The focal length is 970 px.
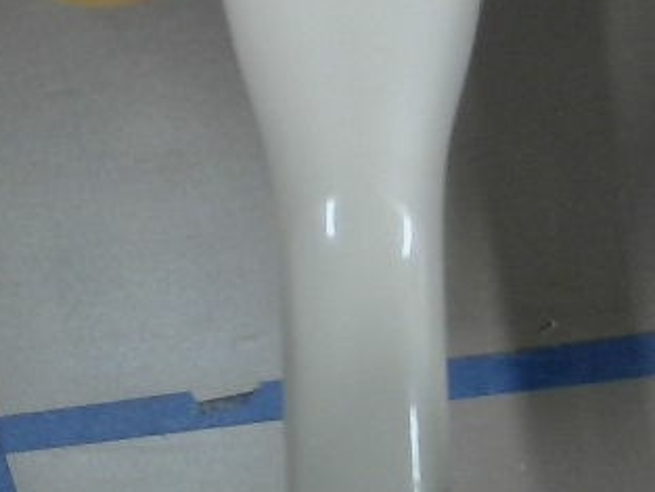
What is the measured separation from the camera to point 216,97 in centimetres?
19.9

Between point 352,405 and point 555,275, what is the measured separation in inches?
3.53

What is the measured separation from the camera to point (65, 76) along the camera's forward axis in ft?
0.659

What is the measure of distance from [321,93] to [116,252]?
0.099 metres

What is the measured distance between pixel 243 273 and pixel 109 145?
0.039 m

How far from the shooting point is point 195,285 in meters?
0.212

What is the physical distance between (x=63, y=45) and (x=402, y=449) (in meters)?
0.118

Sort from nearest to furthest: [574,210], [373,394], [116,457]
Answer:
1. [373,394]
2. [574,210]
3. [116,457]

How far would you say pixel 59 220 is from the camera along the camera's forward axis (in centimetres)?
21.1

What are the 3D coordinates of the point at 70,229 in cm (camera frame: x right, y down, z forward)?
(-5.6, -0.4, 21.1)

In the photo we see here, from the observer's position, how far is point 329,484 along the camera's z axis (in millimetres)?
128

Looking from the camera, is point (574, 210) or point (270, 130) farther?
point (574, 210)

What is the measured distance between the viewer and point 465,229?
0.203 meters

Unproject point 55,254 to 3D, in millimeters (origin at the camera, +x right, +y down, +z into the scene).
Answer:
(-60, 2, 213)

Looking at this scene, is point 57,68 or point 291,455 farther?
point 57,68

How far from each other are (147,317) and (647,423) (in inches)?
4.40

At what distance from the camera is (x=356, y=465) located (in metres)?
0.128

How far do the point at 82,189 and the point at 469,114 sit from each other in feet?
0.273

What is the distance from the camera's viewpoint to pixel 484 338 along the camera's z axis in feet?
0.688

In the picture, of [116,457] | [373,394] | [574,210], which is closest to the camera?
[373,394]

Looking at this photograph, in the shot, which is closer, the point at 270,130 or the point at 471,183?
the point at 270,130

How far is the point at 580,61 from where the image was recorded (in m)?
0.191

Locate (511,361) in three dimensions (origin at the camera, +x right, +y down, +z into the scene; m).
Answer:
(0.040, 0.025, 0.211)
